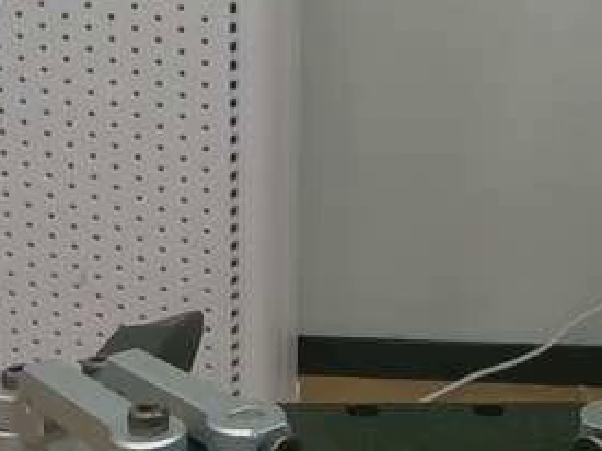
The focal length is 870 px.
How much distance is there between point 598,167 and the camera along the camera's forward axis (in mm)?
1152

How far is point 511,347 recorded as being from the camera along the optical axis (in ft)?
4.071

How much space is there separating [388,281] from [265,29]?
658 millimetres

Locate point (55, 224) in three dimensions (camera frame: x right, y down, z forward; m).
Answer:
(-0.185, -0.002, 0.676)

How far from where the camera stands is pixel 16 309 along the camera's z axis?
702mm

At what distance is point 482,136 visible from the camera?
1156 millimetres

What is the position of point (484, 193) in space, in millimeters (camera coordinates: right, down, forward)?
(256, -44, 1181)

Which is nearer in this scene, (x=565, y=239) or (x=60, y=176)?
(x=60, y=176)

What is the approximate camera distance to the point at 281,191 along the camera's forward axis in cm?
73.7

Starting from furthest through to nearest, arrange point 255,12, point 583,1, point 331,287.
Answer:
point 331,287
point 583,1
point 255,12

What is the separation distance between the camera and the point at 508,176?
3.837ft

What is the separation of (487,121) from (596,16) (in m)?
0.200

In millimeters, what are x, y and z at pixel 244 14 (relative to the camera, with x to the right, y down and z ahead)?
(-41, -154, 622)

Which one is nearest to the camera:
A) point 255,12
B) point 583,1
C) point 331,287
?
point 255,12

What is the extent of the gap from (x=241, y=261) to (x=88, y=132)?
15.2cm

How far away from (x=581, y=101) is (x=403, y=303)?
0.376 meters

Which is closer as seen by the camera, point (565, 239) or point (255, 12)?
point (255, 12)

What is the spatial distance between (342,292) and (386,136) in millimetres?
235

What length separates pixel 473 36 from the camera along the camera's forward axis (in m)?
1.115

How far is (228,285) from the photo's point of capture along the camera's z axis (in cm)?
68.3

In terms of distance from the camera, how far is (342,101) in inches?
45.68

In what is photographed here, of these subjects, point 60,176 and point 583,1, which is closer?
point 60,176

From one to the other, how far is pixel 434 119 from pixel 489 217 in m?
0.160
